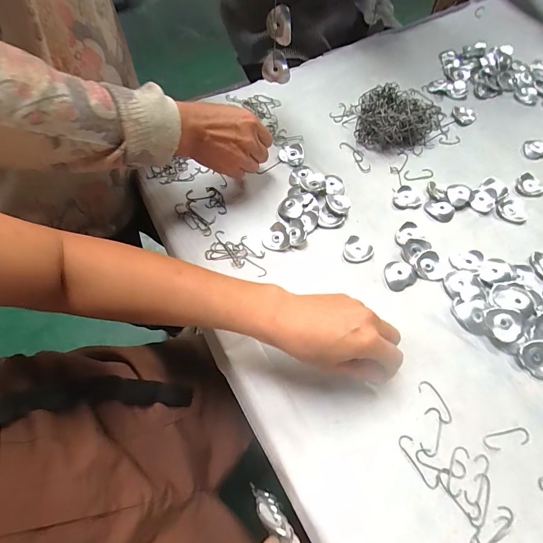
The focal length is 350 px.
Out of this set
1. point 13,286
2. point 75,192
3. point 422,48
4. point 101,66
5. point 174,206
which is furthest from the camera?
point 422,48

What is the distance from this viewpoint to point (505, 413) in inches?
13.06

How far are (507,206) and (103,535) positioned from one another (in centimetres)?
56.9

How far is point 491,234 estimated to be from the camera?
0.431 meters

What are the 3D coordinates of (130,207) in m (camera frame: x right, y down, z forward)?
(-0.203, -0.092, 0.501)

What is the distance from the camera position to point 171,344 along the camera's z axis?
1.633 feet

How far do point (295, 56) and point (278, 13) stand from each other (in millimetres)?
389

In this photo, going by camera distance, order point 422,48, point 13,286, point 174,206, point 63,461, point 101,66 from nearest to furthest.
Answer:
point 13,286 < point 63,461 < point 101,66 < point 174,206 < point 422,48

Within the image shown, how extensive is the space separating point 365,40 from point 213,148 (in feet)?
1.409

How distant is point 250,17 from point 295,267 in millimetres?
536

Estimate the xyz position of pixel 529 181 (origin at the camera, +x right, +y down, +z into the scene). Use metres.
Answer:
(0.342, -0.119, 0.462)

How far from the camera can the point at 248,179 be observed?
0.480m

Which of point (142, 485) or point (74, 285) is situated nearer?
point (74, 285)

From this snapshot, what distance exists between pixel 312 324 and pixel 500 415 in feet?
0.703

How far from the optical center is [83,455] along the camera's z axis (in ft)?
1.037

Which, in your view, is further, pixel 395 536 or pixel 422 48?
pixel 422 48

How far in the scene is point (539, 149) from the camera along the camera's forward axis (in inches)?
19.52

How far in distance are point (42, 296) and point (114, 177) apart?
0.198 m

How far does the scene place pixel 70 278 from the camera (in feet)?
0.963

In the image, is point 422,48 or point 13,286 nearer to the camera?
point 13,286

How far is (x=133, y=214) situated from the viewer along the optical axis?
0.512 m

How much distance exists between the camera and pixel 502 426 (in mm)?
327

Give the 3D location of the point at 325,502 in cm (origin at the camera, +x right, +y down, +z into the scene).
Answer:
(4.7, 20.0, 30.1)
